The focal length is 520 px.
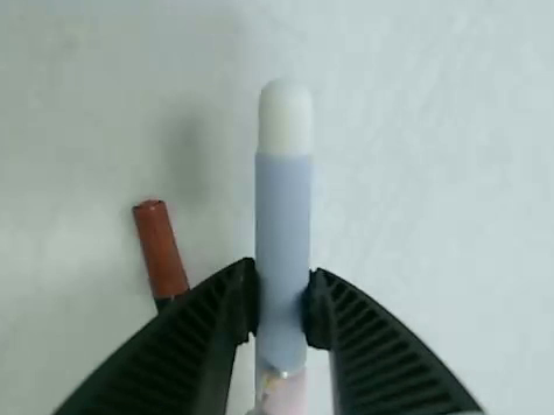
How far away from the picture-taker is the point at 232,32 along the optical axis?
147 millimetres

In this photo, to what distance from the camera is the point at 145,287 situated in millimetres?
161

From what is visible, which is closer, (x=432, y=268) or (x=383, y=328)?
(x=383, y=328)

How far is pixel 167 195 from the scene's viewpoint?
0.511ft

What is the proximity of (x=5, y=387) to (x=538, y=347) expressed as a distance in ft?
0.568

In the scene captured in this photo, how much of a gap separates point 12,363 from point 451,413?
0.133m

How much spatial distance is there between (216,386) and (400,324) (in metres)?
0.039

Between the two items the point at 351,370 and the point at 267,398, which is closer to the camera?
the point at 351,370

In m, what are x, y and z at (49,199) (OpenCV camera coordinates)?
(-0.064, -0.002, 0.153)

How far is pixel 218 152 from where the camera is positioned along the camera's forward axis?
0.506 feet

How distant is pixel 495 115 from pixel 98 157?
0.390ft

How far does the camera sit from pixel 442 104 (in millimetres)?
157

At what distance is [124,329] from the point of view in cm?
16.4

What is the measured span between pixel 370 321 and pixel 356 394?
0.023 m

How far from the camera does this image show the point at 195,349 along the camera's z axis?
102 mm

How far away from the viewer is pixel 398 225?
165 mm

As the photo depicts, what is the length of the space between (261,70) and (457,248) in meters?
0.084

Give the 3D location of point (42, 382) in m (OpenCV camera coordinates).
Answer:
(-0.071, 0.053, 0.165)

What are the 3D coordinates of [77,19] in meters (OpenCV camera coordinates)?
(-0.053, -0.050, 0.143)

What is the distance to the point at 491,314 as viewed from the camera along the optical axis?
17.5 cm

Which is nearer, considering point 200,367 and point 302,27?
point 200,367
